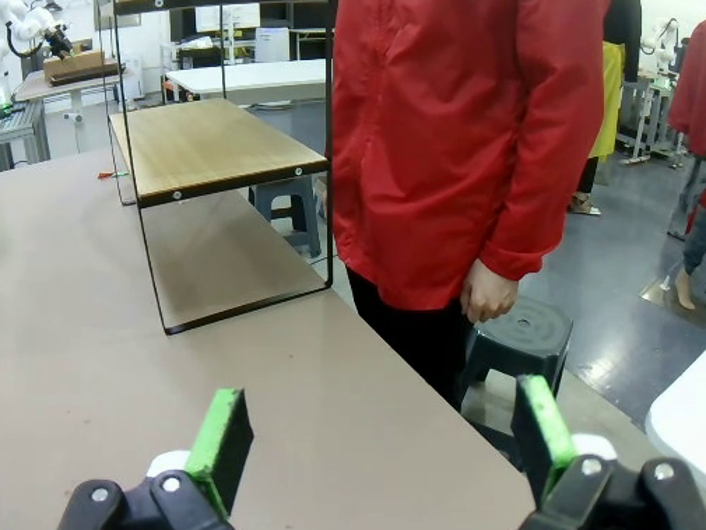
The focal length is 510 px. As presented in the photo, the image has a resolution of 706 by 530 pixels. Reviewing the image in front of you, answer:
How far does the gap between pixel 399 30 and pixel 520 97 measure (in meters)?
0.18

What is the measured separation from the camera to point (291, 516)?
0.34 m

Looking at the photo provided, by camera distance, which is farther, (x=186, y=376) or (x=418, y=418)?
(x=186, y=376)

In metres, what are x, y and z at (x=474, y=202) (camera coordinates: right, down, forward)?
(0.153, -0.079, 0.617)

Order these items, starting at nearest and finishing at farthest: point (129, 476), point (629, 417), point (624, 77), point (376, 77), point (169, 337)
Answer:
point (129, 476)
point (169, 337)
point (376, 77)
point (629, 417)
point (624, 77)

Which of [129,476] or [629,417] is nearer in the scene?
[129,476]

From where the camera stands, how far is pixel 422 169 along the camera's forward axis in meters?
0.63

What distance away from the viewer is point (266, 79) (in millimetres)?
1979

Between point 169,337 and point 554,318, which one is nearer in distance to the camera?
point 169,337

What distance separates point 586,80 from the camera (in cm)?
48.5

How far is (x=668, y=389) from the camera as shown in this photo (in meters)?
0.45

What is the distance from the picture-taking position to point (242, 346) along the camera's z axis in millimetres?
513

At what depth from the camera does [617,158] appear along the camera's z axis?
13.309 ft

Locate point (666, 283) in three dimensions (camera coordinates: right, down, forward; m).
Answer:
(1.565, 0.100, 2.174)

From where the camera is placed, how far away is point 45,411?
1.332 ft

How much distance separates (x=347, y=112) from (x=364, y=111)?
4.7 cm

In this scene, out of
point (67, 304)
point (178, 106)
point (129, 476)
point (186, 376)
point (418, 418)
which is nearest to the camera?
point (129, 476)

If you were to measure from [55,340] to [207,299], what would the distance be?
191 mm

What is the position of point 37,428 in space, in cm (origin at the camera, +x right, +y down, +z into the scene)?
(-29.4, 15.4, 38.6)

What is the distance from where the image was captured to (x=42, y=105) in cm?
254.5

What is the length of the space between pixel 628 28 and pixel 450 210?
254.9cm

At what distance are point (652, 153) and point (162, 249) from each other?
5.02 metres

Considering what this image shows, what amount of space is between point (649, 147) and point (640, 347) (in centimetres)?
334.3
